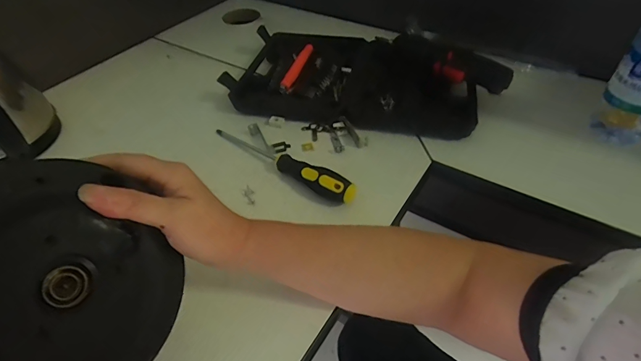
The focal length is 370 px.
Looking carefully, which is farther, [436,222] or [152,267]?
[436,222]

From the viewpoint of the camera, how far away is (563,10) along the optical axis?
0.660 metres

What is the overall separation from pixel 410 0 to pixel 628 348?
718 millimetres

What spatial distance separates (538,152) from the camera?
0.534 meters

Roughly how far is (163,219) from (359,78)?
0.401 metres

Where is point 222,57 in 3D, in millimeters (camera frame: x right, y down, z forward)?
(-182, -227, 688)

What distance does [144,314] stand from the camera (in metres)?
0.254

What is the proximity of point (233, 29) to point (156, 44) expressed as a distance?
0.150 meters

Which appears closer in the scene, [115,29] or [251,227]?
[251,227]

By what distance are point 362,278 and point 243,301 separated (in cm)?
12.3

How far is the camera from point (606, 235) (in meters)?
0.397

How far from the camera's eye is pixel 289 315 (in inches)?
13.71

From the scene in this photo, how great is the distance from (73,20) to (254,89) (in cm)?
38.9

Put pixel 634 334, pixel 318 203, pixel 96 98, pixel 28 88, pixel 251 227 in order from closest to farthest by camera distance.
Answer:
pixel 634 334, pixel 251 227, pixel 318 203, pixel 28 88, pixel 96 98

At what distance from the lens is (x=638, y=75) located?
1.331 feet

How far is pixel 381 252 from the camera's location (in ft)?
0.990

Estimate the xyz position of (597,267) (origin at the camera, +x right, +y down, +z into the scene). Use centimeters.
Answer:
(18.3, 5.7, 24.6)

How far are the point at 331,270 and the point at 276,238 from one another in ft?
0.165

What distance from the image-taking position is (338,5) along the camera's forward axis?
32.25 inches

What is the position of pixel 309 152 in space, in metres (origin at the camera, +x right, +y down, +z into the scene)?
(-0.014, -0.037, 0.483)

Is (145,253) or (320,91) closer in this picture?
(145,253)

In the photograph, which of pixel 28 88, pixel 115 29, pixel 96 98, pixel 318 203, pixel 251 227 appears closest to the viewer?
pixel 251 227

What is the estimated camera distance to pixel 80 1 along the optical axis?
66.8 cm
